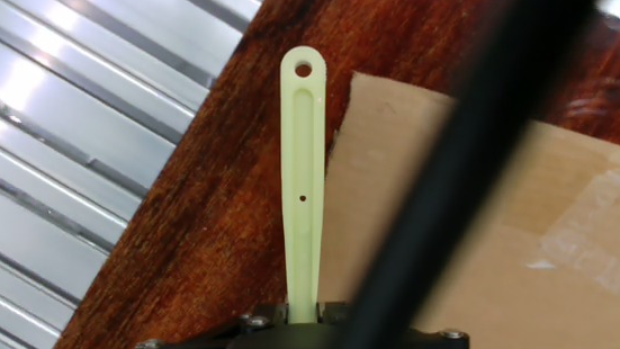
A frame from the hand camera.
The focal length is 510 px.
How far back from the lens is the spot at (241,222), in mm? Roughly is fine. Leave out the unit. 310
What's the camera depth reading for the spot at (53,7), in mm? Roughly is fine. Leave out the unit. 311
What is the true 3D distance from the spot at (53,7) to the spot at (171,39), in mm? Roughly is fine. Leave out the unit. 74
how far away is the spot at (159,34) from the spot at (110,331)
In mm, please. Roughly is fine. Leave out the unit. 183
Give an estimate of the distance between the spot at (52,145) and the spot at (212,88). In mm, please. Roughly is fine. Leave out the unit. 103
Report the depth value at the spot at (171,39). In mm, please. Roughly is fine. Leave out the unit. 311
